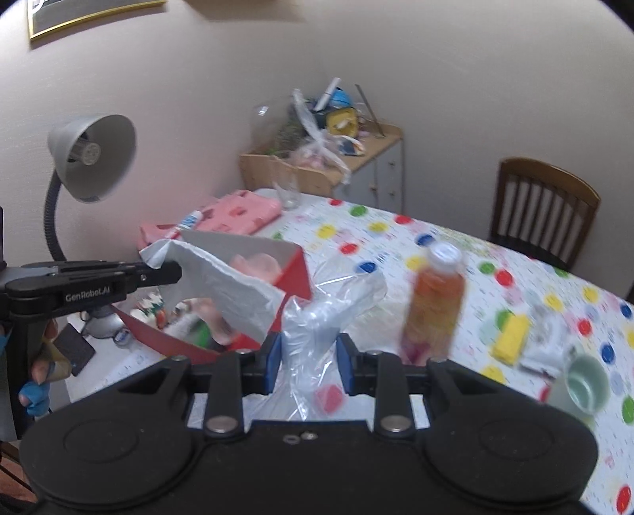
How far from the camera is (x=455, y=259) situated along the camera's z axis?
270mm

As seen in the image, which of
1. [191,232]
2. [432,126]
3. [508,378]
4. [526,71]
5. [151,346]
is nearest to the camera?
[508,378]

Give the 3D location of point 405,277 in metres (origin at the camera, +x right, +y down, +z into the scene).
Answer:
(0.173, 0.014, 0.523)

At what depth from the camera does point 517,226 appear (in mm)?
1034

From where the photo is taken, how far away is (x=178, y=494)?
35 millimetres

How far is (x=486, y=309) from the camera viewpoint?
0.435m

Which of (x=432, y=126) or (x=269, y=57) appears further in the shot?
(x=432, y=126)

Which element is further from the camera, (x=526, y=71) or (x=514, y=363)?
(x=526, y=71)

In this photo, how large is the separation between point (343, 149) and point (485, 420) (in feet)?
3.348

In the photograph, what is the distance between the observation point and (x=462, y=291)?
11.34 inches

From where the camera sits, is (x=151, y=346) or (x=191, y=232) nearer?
(x=151, y=346)

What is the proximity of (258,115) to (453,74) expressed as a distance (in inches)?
30.08

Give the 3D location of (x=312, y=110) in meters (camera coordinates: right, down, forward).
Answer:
(0.007, -0.614, 1.020)

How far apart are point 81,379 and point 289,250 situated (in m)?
0.481

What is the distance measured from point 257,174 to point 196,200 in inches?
8.42

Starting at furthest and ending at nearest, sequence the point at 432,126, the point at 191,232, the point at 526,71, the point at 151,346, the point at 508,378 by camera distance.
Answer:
the point at 432,126 > the point at 526,71 > the point at 191,232 > the point at 151,346 > the point at 508,378

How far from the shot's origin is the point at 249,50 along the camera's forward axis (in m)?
0.794

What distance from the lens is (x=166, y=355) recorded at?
1.448ft

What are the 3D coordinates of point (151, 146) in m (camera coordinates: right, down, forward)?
(-0.434, -0.337, 0.669)

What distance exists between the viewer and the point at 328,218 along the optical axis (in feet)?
2.340

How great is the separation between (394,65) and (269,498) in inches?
52.34

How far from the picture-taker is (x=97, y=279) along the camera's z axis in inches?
6.14

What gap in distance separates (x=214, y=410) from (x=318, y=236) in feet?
1.997
